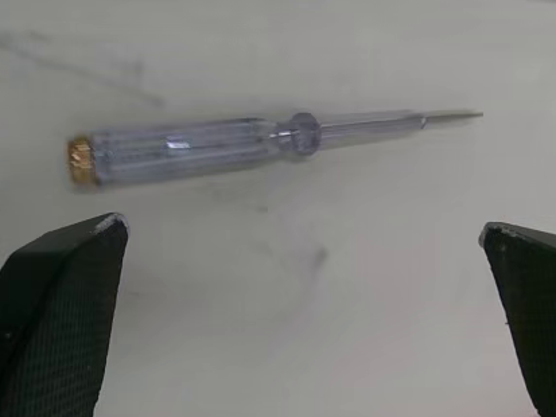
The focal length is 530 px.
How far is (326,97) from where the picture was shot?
0.154 m

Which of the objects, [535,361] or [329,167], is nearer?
[535,361]

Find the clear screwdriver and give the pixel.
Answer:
(268, 133)

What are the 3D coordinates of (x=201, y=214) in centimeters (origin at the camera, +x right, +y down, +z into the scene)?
(-2.2, 0.2, 14.8)

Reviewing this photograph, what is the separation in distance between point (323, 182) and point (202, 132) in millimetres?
39

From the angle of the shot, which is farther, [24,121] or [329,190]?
[329,190]

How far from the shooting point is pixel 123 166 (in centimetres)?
13.9

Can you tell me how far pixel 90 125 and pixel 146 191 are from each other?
0.87 inches

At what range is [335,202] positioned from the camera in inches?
6.33

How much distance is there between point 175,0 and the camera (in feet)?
0.446

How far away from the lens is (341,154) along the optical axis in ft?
0.520

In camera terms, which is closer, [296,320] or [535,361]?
[535,361]

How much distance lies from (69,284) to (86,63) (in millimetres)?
79

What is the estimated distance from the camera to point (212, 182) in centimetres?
14.7

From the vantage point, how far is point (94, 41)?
13.2cm

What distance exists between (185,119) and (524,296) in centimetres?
9.4

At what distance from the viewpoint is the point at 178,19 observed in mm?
137

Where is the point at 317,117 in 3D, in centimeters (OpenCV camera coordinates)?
(1.1, -2.6, 15.4)
